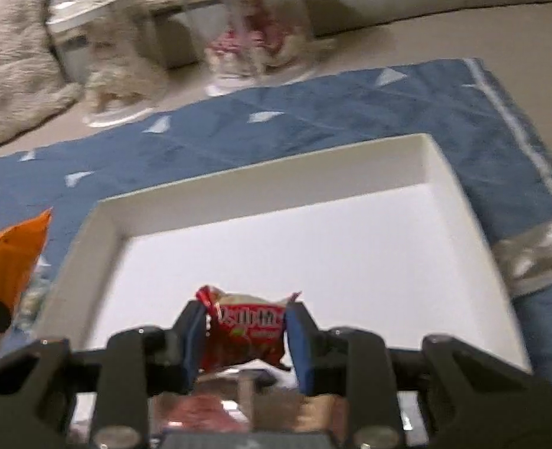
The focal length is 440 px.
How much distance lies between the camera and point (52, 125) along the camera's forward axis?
78.1 centimetres

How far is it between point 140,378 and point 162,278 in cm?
30.9

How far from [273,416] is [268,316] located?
137 millimetres

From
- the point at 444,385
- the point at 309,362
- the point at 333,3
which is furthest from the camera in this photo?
the point at 333,3

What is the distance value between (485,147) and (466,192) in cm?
7.1

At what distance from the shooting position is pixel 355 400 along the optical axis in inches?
2.76

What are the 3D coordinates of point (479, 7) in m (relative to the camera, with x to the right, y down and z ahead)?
(0.417, -0.430, 0.737)

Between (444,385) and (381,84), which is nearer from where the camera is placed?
(444,385)

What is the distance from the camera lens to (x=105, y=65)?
694 mm

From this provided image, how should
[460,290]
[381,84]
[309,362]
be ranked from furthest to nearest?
1. [381,84]
2. [460,290]
3. [309,362]

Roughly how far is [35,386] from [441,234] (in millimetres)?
316

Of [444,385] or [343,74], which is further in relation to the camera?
[343,74]

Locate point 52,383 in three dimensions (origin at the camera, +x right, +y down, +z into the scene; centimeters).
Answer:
(-4.2, 3.1, 7.2)

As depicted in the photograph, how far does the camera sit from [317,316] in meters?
0.305

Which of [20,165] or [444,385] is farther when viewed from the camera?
[20,165]

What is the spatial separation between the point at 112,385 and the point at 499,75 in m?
0.605

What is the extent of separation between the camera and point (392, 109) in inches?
18.94

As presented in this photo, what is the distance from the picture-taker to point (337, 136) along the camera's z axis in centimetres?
46.7

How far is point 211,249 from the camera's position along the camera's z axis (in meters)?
0.386

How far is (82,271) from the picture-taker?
0.360m

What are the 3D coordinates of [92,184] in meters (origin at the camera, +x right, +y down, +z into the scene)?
(-0.237, -0.052, 0.532)

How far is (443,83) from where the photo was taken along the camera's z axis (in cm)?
49.5

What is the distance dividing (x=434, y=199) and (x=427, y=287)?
92 millimetres
